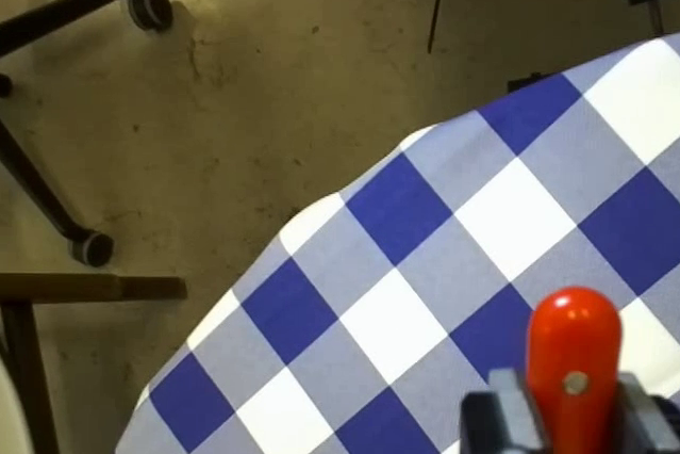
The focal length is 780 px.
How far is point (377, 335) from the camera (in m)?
0.40
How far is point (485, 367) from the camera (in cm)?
37.8
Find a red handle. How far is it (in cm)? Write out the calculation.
Location: (575, 322)
Edges: (534, 396), (610, 406)
Span in pixels = √((610 - 534)² + (406 - 396)²) = 77 px
Real span ≈ 1.5 cm
Distance from the camera = focal length · real span / span in pixels = 780 · 1.5 / 77 = 15.2 cm
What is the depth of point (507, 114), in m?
0.37
